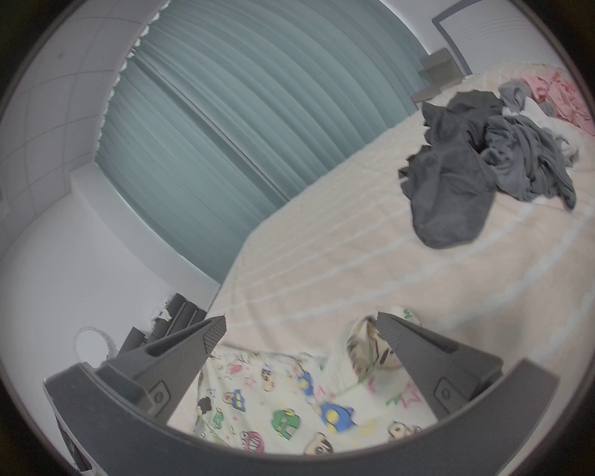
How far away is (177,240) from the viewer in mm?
1782

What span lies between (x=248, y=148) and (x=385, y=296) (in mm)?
1306

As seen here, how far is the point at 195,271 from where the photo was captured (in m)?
1.991

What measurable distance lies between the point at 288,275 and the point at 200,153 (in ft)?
4.489

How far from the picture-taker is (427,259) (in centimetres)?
18.6

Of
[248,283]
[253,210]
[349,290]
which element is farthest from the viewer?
[253,210]

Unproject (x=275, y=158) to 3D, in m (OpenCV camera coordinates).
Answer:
(-0.164, -0.612, 1.154)

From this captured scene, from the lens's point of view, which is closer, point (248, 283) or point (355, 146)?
point (248, 283)

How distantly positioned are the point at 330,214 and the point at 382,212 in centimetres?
19.5

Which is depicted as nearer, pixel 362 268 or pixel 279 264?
pixel 362 268

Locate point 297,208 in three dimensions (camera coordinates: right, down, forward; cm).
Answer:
(0.2, -15.5, 82.4)

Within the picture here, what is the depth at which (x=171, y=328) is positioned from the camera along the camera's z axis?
140.0 centimetres

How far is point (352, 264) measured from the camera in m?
0.292

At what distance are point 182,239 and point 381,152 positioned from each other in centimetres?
217.0

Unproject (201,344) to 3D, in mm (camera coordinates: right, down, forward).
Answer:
(-47, 51, 62)

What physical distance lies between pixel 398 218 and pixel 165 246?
2.501 m

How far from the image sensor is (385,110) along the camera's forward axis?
85.5 cm

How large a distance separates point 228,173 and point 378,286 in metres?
1.392

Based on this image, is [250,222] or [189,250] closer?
[250,222]

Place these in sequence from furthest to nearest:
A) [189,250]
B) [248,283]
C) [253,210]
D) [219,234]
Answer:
[189,250]
[219,234]
[253,210]
[248,283]

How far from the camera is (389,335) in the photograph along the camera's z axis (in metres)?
0.073

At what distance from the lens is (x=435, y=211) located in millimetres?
193

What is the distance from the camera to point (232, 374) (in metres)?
0.259
